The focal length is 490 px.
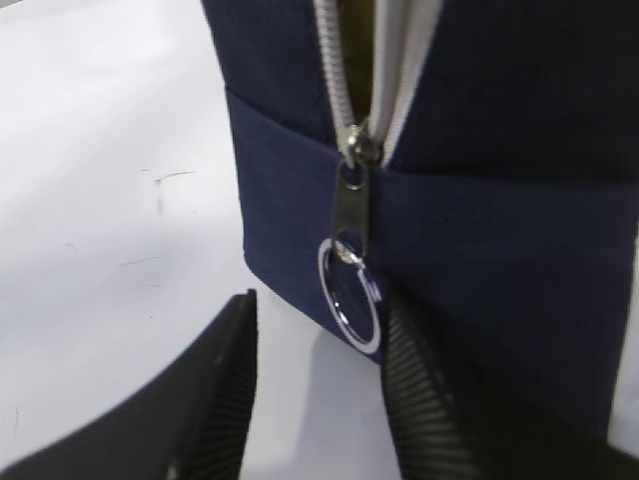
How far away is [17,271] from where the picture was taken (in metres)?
0.234

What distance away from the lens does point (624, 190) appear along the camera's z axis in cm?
8.8

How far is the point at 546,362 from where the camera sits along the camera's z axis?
11.0cm

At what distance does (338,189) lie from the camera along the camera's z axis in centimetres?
10.7

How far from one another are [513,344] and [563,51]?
0.216 ft

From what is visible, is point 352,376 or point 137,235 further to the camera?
point 137,235

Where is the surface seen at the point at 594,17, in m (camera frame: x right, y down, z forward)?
(0.036, -0.027, 0.066)

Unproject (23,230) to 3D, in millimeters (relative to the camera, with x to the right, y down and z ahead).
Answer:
(-154, 4, 255)

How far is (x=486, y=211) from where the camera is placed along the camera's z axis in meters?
0.092

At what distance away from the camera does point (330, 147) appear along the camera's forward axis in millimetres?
107

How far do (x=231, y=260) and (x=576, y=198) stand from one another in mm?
160

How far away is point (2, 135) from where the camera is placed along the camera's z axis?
33.0 cm

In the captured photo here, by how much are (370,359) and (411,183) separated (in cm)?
9.5

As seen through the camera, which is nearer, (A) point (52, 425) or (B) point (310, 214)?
(B) point (310, 214)

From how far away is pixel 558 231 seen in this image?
91 mm

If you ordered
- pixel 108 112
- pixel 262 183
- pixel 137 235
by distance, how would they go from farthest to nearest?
pixel 108 112, pixel 137 235, pixel 262 183

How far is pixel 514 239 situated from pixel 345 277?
47 millimetres
